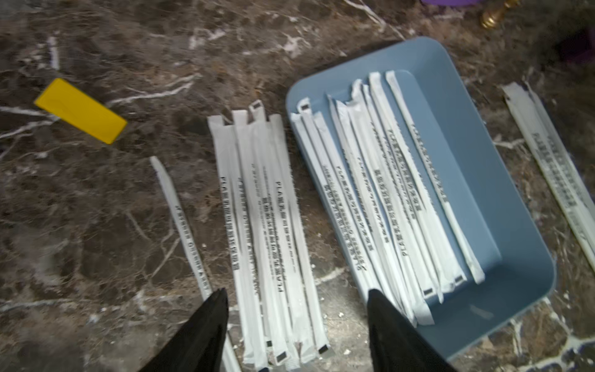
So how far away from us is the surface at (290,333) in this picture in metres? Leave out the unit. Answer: 0.204
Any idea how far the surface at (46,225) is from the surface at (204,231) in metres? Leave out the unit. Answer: 0.152
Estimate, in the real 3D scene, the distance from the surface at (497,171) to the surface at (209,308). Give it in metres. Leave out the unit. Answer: 0.284
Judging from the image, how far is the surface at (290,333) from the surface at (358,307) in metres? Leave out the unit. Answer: 0.074
